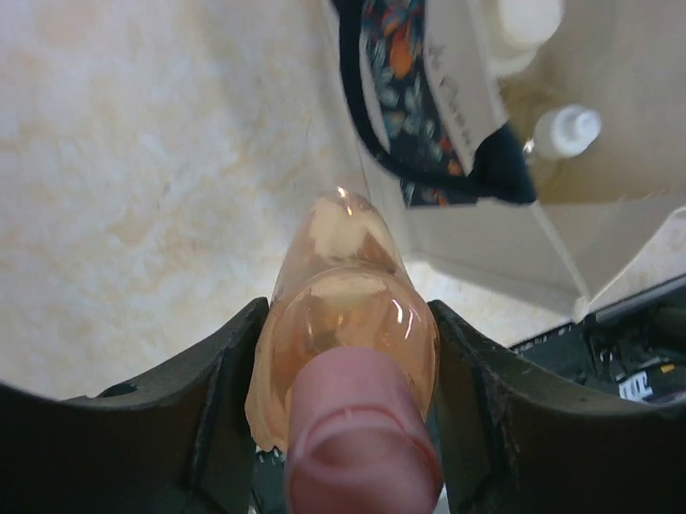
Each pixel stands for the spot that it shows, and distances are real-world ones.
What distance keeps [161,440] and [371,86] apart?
0.259m

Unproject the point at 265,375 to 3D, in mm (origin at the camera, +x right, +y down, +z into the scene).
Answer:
(-22, 31, 111)

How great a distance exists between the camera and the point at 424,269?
0.439 m

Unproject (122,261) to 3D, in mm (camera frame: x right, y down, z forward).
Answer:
(-201, 4, 371)

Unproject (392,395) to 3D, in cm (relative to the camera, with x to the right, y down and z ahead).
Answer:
(0.9, 3.0, 8.9)

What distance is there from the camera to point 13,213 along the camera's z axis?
13.66 inches

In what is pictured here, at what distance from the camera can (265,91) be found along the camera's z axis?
38.6 cm

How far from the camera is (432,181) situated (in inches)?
9.21

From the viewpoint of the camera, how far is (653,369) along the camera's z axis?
0.523 metres

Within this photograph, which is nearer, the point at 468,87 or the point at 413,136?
the point at 468,87

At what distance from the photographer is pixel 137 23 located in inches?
14.01

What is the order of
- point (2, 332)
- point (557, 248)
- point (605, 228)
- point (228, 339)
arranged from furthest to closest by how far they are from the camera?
point (2, 332) > point (605, 228) > point (557, 248) > point (228, 339)

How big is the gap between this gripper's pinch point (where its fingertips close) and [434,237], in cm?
24.7

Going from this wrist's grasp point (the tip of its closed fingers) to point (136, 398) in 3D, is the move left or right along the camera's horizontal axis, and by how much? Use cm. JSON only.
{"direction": "left", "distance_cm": 3.5}

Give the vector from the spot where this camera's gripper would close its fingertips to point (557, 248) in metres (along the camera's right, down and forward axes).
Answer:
(0.093, -0.023, 0.037)

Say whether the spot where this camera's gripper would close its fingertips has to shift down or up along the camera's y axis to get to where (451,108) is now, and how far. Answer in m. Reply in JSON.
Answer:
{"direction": "up", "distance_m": 0.093}

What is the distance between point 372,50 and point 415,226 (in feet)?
0.646

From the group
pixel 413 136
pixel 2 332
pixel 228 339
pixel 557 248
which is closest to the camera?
pixel 228 339

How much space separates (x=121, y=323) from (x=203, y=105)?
8.28 inches

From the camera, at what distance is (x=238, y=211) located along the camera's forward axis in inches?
15.36

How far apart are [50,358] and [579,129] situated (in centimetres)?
44.8

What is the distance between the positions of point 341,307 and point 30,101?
377 millimetres

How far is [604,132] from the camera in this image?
0.311 metres

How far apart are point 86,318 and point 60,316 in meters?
0.020

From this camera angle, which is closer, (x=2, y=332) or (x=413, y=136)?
(x=413, y=136)

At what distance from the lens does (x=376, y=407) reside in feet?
0.280

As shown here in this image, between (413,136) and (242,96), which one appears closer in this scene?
(413,136)
